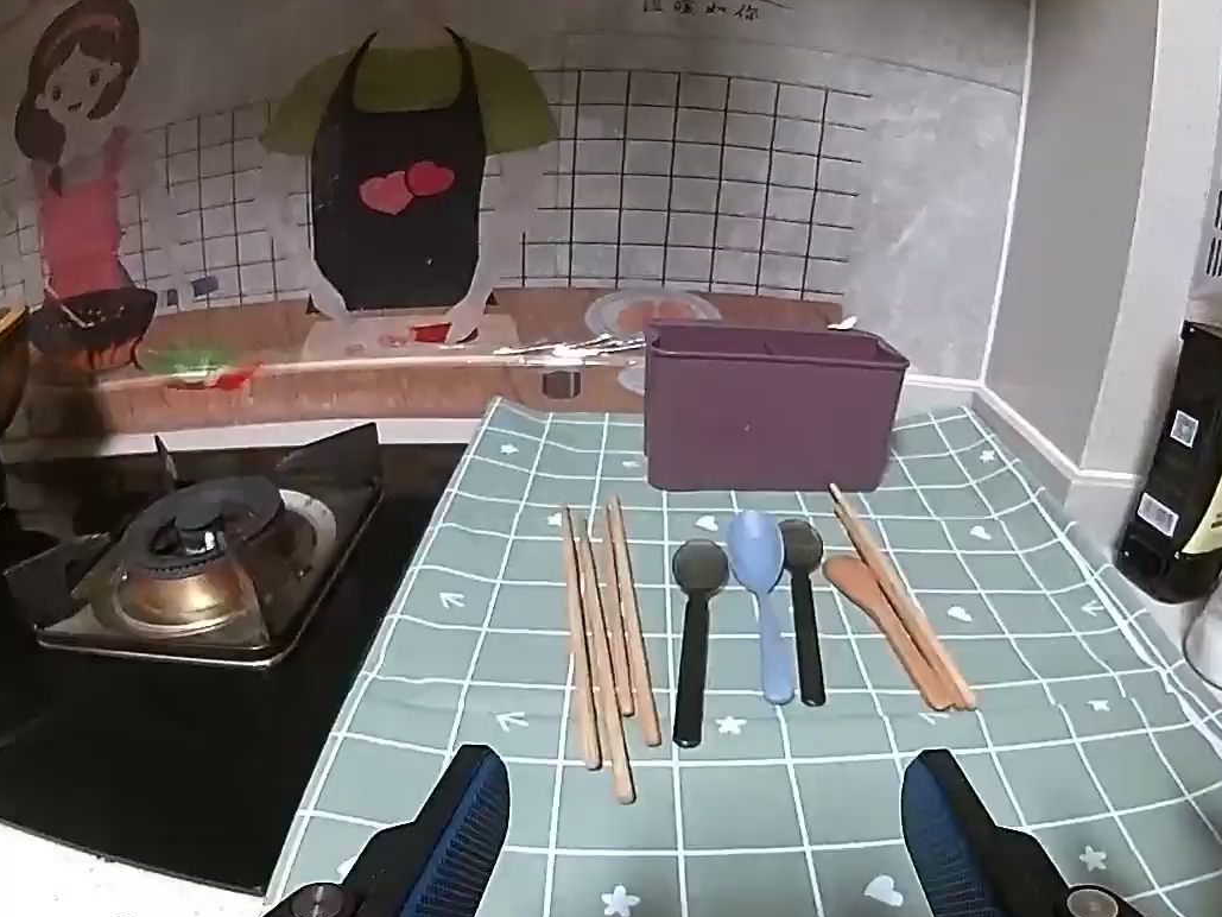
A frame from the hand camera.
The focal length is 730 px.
1. To keep the gas stove located at (115, 659) from colliding with the blue spoon located at (755, 546), which sideways direction in the image should it not be moved, right or left?
A) right
B) left
A
2. If a robot mixed up left and right and fetched what it thought was the right one of the gas stove located at (115, 659) and the dark spoon located at (696, 562) in this image, which would it bring, the gas stove located at (115, 659) or the dark spoon located at (696, 562)?
A) the gas stove
B) the dark spoon
A
